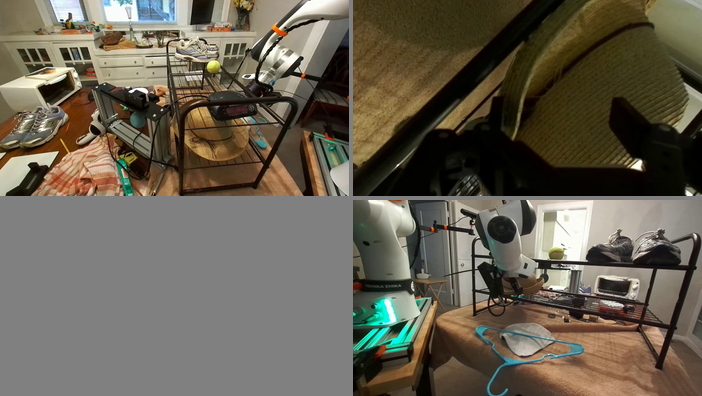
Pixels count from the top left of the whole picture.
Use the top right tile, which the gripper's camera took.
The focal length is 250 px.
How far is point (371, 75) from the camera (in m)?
0.270
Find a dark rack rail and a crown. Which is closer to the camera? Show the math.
Dark rack rail: pixel (460, 83), depth: about 14.3 cm
Crown: pixel (604, 94), depth: about 19.9 cm
Compare the depths: 14.3 < 19.9
Closer to the camera: dark rack rail
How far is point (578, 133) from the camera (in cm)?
20.1
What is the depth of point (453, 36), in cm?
32.5
